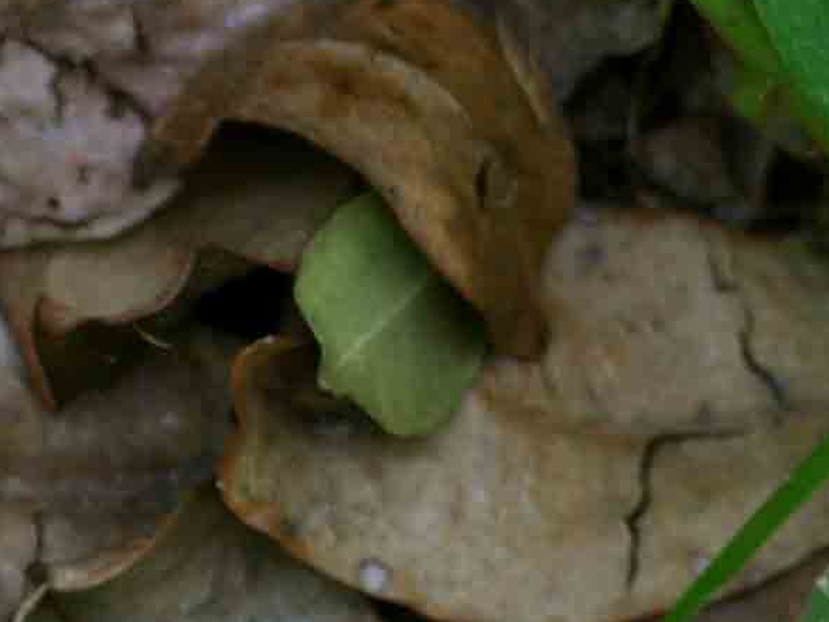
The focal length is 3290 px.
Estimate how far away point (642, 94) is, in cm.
36.0
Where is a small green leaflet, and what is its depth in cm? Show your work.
Pixel: (388, 320)
Edges: (331, 215), (440, 426)
Span in the image = sqrt((440 - 331)^2 + (426 - 215)^2) = 237 px
True span ≈ 2.4 cm
Distance from the camera = focal length * true span / span in the image = 3290 * 2.4 / 237 = 33.3 cm
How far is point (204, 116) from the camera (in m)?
0.335
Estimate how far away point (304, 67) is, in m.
0.331
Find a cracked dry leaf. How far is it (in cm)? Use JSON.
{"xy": [589, 436], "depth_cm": 34.0}
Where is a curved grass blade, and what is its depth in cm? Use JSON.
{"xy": [801, 482], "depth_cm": 31.7}
